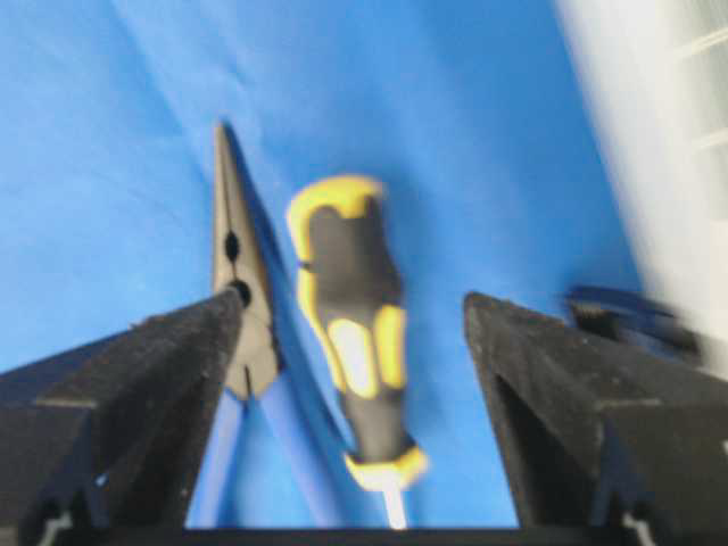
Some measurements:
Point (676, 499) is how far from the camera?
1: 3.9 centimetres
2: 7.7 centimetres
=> 2
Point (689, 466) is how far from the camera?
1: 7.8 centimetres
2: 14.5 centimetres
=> 1
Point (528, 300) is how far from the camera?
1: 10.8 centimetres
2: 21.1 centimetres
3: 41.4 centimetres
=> 2
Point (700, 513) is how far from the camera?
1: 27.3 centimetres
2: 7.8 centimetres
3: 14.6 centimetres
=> 2
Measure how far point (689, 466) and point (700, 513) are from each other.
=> 0.5 centimetres
